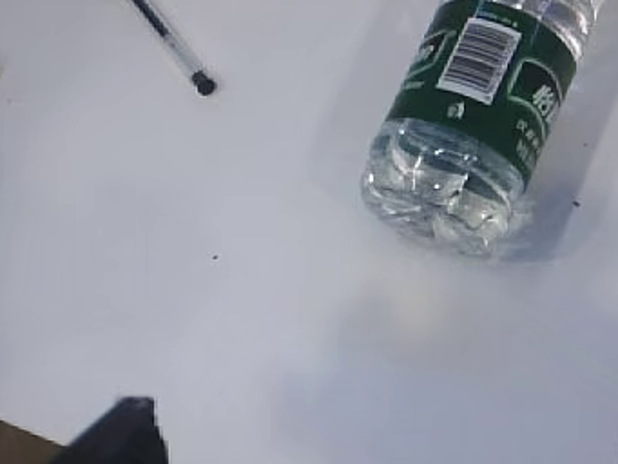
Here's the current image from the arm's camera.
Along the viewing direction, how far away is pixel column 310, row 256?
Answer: 0.375 metres.
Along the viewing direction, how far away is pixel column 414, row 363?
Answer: 0.345 metres.
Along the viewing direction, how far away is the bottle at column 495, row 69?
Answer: 0.316 metres.
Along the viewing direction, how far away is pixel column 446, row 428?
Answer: 0.333 metres.
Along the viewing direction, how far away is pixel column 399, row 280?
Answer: 0.360 metres.
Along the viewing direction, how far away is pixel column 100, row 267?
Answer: 0.404 metres.
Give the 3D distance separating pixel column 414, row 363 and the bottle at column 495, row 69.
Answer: 0.117 metres.
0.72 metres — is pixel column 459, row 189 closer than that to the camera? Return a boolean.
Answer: True
